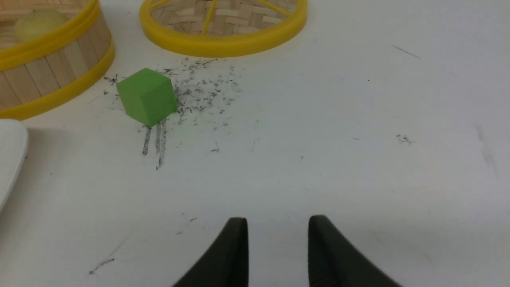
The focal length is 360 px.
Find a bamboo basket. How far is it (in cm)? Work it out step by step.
Pixel: (202, 28)
Edges: (144, 28), (301, 28)
Span in pixels = 301 - 144 = 157 px
Actual span ~ 19.6 cm
Depth = focal length * actual span / span in pixels = 360 * 19.6 / 157 = 44.9 cm
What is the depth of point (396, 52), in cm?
42.2
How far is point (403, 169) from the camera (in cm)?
29.1
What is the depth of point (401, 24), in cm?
47.3
